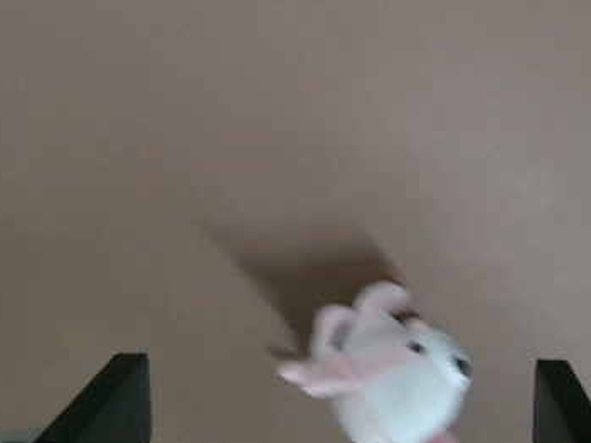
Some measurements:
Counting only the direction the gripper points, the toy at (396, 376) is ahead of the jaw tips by 35.5 cm.
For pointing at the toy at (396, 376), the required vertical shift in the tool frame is down.
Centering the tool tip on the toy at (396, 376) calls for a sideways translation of 2.0 cm to the right.
